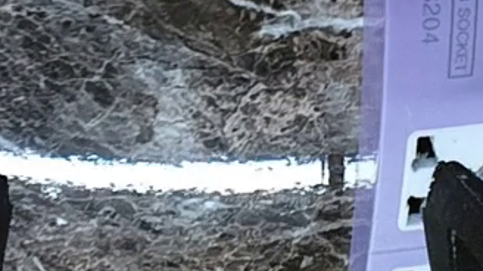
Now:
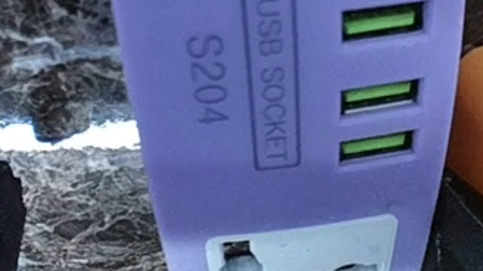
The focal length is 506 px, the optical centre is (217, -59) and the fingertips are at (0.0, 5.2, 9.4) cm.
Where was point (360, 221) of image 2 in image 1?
out of view
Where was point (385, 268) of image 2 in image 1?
out of view
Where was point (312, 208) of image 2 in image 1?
[475, 109]
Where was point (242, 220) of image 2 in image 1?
[435, 115]
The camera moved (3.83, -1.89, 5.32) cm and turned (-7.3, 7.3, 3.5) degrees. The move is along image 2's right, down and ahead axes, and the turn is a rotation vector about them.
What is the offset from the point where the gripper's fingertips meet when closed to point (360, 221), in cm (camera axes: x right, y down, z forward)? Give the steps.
Match in image 1: out of view, so can't triangulate
Depth by eye ≈ 7.5 cm
Right of the camera ≈ 2.4 cm
Down from the camera ≈ 4.8 cm
From the fingertips = (right, down, depth) − fingertips = (2.4, 4.8, 7.5) − (0.0, 5.2, 9.4) = (2.4, -0.4, -1.9) cm
Would closing now pinch that exact spot? maybe
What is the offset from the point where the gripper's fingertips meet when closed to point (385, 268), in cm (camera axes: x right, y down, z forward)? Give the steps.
Match in image 1: out of view, so can't triangulate
Depth by eye ≈ 7.9 cm
Right of the camera ≈ 3.2 cm
Down from the camera ≈ 6.3 cm
From the fingertips = (right, down, depth) − fingertips = (3.2, 6.3, 7.9) − (0.0, 5.2, 9.4) = (3.2, 1.1, -1.5) cm
Would closing now pinch that exact spot? maybe
